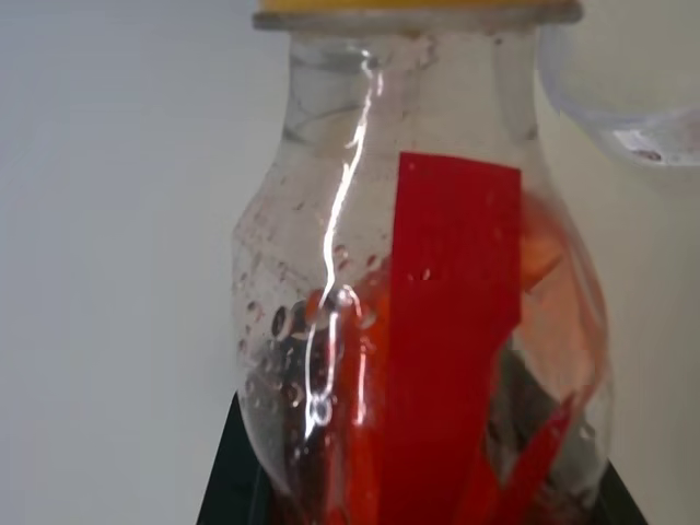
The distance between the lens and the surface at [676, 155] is 22.3 cm.
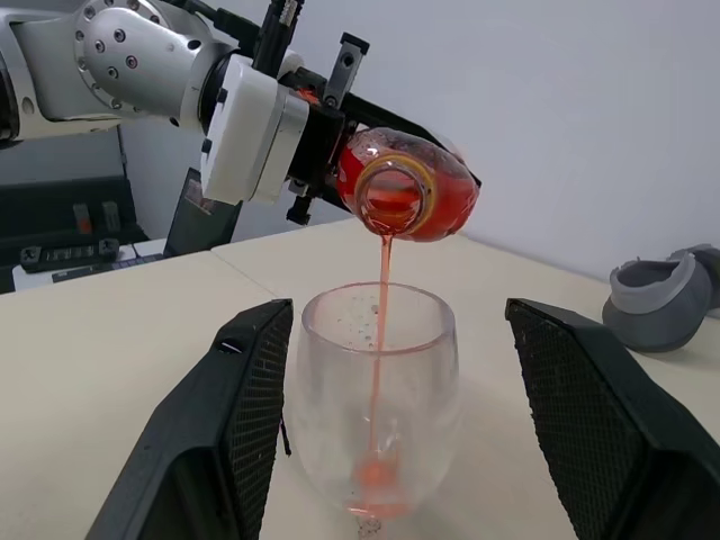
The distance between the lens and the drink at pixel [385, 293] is 21.4 cm.
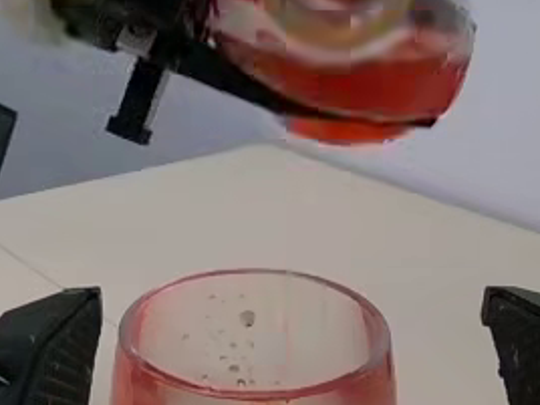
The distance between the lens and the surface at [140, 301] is 19.9 cm.
